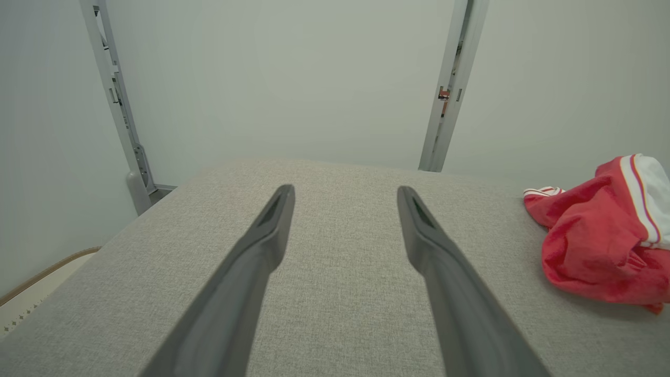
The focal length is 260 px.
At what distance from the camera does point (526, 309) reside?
239 mm

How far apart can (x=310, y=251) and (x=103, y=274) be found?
0.728 feet

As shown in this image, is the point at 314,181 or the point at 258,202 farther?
the point at 314,181

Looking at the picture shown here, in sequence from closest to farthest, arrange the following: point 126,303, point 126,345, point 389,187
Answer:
point 126,345 → point 126,303 → point 389,187

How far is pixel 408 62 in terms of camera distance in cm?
69.1

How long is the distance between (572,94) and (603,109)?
111 mm

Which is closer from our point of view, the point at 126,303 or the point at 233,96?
the point at 126,303

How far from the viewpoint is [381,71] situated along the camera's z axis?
2.324ft

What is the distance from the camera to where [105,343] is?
199 mm

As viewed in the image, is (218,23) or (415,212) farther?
(218,23)

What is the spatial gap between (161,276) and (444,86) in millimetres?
759

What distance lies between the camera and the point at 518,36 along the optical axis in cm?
63.8

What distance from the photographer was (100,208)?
60.1cm

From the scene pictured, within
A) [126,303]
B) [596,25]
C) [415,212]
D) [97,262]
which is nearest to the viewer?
[415,212]

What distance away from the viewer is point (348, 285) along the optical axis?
10.05 inches

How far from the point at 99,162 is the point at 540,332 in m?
0.847

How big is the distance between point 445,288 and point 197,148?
37.79 inches

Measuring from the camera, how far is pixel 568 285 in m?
0.241

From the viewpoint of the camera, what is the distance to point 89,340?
0.656 ft

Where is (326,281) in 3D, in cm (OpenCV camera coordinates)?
(-0.8, 10.2, 25.7)

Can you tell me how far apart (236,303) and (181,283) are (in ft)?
0.779

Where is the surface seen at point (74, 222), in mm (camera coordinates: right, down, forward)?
(-580, 93, 542)

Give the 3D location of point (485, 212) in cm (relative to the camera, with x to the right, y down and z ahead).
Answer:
(22.3, 4.8, 37.5)
